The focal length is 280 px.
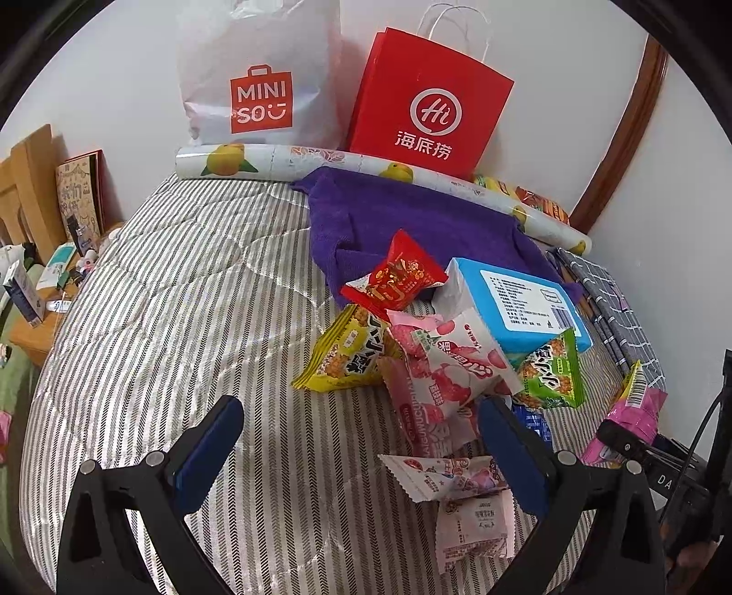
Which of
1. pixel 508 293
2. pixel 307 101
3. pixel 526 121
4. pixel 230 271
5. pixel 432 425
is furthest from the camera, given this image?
pixel 526 121

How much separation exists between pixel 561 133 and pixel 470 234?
0.456 meters

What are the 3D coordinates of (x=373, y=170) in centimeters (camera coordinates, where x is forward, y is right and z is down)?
(36.2, 1.8, -20.9)

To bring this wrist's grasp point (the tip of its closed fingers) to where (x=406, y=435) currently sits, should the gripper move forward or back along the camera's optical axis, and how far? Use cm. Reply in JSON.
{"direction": "forward", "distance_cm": 2.2}

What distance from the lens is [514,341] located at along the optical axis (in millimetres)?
185

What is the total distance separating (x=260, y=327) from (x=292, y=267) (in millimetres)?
76

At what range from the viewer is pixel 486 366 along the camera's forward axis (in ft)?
0.506

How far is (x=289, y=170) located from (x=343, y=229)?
176 millimetres

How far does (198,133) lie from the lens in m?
0.299

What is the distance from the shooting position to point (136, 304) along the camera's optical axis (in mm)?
183

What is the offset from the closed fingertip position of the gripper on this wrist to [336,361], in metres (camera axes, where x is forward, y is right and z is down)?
(0.036, -0.014, -0.009)

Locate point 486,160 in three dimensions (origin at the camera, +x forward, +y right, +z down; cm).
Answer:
(51.8, 28.3, -35.4)

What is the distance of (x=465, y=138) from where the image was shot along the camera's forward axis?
1.232 ft

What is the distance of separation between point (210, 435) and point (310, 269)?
0.200m

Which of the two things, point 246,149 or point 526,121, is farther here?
point 526,121

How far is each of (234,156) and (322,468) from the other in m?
0.380

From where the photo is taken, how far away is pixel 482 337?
17.9 cm

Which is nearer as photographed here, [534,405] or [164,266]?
[534,405]

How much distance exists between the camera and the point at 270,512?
0.124 m

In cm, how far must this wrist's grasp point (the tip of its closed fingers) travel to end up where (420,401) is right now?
3.7

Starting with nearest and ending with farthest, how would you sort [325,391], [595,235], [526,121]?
[325,391], [526,121], [595,235]

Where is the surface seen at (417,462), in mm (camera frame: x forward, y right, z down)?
(133, 30, 76)

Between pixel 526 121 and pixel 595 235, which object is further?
pixel 595 235

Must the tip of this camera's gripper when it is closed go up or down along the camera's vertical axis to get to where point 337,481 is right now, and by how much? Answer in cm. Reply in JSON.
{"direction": "down", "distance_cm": 6.2}

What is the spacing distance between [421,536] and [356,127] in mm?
489

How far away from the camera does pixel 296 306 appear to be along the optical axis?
227mm

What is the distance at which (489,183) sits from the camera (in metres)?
0.487
